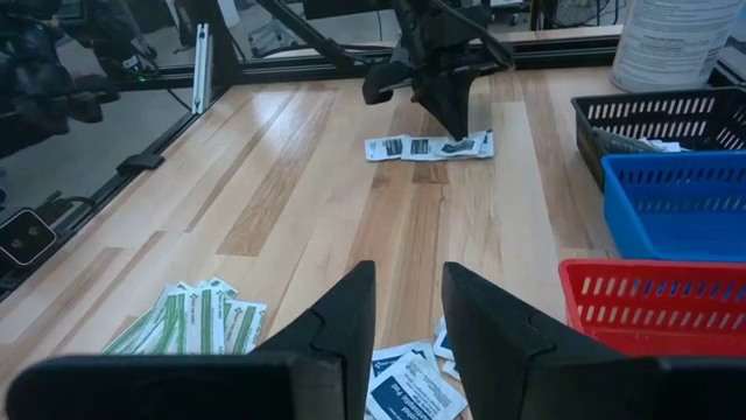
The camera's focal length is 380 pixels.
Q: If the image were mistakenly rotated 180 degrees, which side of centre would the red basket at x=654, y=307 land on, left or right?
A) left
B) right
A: A
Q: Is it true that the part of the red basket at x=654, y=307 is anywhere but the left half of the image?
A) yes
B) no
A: A
